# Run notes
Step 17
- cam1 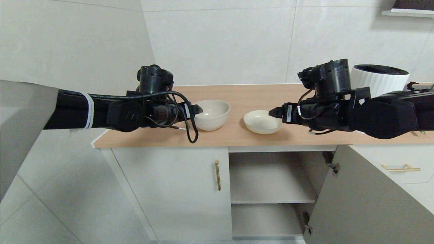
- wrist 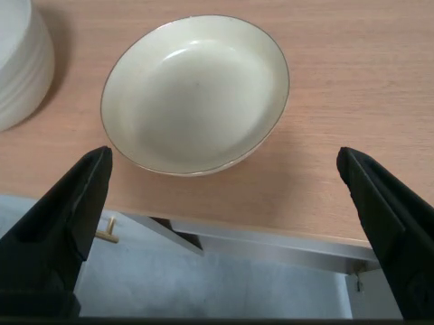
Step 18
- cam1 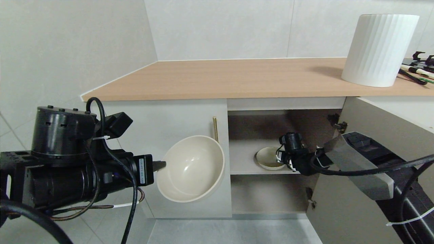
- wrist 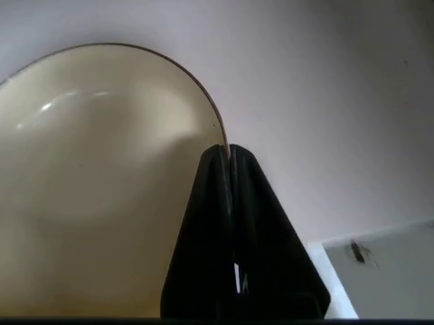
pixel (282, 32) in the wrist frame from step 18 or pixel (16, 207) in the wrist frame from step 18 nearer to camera pixel (16, 207) in the wrist frame from step 18
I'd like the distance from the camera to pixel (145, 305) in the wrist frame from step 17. 0.903 m
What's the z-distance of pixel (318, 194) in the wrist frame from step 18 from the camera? 0.174 m
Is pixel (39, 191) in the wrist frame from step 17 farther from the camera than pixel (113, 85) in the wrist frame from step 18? yes
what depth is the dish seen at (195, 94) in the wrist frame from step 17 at 0.247 m
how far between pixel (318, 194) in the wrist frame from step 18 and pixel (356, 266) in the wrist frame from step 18 0.221 m
